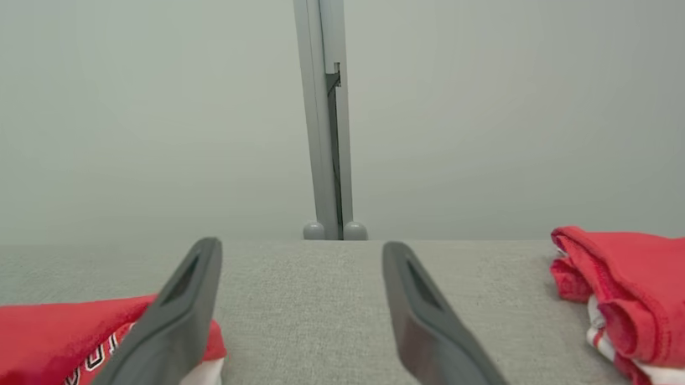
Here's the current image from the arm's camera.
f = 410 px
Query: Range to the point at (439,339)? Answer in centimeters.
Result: 7.9
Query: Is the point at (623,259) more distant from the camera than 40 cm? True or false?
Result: False
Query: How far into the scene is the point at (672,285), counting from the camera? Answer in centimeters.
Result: 25.0
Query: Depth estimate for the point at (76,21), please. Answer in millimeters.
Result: 642
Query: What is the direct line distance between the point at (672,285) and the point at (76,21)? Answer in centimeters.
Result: 80.5
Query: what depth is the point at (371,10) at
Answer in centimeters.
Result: 60.0
